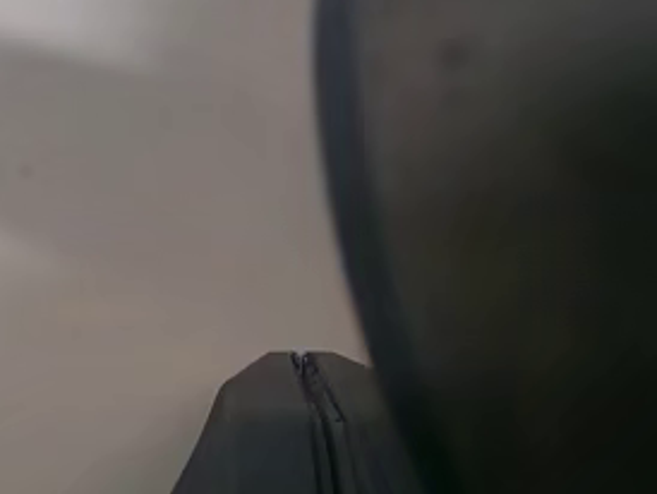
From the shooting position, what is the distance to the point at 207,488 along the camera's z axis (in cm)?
6.8

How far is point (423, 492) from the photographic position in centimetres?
7.0

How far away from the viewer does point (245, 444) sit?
2.79 inches

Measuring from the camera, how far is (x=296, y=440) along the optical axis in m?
0.072

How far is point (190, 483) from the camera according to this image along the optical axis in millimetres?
70

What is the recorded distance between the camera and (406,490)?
70mm
